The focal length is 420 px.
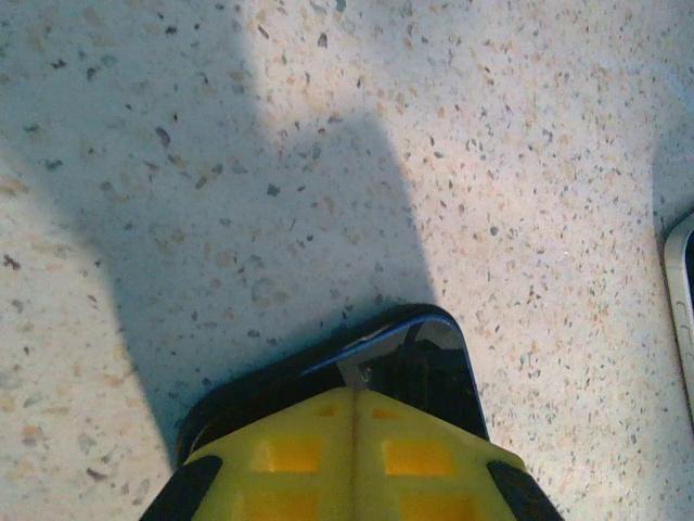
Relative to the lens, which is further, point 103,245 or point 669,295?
point 669,295

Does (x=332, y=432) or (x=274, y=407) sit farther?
(x=274, y=407)

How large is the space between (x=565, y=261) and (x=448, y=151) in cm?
6.6

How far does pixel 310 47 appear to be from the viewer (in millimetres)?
103

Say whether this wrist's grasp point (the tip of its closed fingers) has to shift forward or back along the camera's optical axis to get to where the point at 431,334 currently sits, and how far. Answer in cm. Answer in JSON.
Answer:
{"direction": "forward", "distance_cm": 2.1}

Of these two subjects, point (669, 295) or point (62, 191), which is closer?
point (62, 191)

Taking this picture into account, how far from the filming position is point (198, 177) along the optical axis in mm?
91

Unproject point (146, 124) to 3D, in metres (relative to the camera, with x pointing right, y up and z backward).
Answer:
(-0.041, 0.028, -0.086)

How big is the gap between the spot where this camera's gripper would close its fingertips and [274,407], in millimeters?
17

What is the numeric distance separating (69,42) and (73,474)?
0.269ft

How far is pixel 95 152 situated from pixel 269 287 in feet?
0.15

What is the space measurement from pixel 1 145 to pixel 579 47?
18.1 cm

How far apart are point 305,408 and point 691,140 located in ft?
0.76

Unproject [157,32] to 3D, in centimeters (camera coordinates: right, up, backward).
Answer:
(-3.9, 4.7, -8.6)

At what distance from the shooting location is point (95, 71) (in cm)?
8.1

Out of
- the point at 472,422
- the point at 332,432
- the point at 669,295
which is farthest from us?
the point at 669,295

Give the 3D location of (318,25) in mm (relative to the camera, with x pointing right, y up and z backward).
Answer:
(-7, 58, -104)

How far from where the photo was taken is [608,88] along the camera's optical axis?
16.7cm

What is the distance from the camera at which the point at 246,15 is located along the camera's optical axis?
95 mm

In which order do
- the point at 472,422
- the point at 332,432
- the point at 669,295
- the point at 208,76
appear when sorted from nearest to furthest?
the point at 332,432 < the point at 208,76 < the point at 472,422 < the point at 669,295

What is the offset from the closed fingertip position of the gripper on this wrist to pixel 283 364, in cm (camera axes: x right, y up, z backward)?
(-1.6, 1.0, -0.5)

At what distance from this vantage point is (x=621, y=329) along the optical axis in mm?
173

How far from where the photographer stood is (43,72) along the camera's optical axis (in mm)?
77

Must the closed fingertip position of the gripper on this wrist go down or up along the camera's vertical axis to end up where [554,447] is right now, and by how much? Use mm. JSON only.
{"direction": "down", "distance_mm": 34}

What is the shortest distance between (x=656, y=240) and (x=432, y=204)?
131mm

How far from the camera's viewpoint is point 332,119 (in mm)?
106

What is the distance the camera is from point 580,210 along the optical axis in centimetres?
15.9
